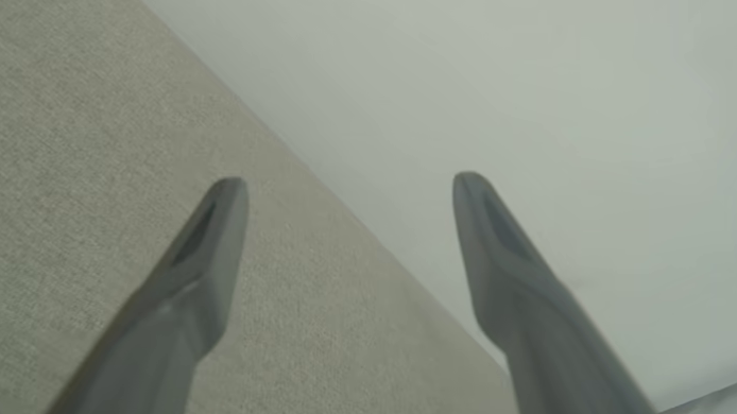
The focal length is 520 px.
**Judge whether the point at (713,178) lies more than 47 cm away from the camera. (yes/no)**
yes

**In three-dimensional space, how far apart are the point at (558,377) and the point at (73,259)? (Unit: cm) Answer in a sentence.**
The distance is about 21.6 cm.

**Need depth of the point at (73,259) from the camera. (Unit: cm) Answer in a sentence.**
It's roughly 22.4 cm from the lens.

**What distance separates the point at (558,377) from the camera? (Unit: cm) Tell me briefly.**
6.9 cm.

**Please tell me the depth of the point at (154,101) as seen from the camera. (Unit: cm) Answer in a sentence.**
I'd say 33.0 cm.

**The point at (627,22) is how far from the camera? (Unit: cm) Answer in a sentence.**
I'd say 61.9 cm.

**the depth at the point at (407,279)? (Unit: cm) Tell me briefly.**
Roughly 55.9 cm from the viewpoint.

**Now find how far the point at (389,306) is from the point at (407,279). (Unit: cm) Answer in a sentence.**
The distance is about 8.5 cm.

